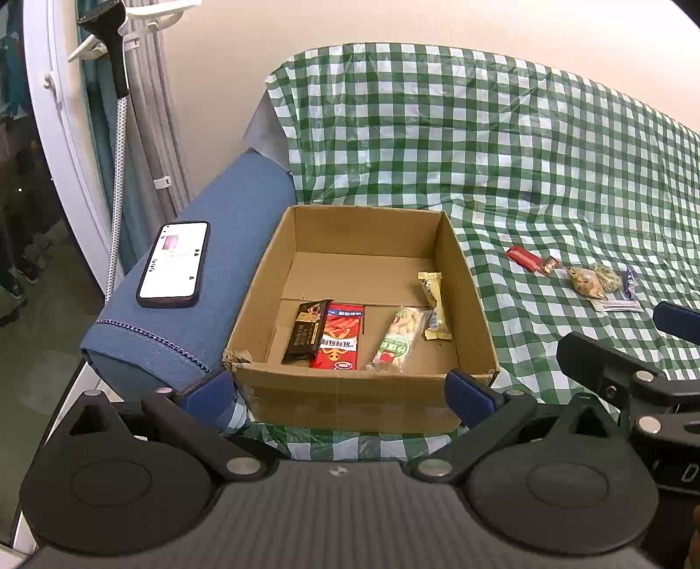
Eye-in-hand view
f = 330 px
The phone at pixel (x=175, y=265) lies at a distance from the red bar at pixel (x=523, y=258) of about 65.0 centimetres.
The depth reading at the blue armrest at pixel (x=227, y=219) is 48.2 centimetres.
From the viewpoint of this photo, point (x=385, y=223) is 56.5 centimetres away.
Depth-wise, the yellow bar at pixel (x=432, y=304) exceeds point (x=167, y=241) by 9.0 centimetres.
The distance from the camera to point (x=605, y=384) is 10.3 centimetres.
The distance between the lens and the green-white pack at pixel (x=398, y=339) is 42.1 centimetres.
